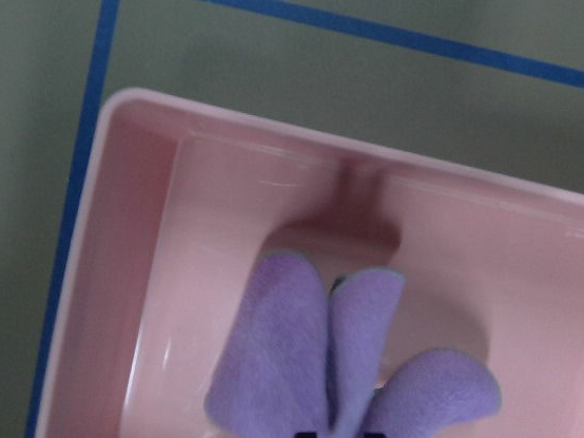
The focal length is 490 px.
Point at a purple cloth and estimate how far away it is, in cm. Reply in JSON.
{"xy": [298, 355], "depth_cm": 20.2}
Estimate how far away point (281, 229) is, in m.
0.300
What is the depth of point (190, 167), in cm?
29.3
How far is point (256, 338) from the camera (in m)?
0.208
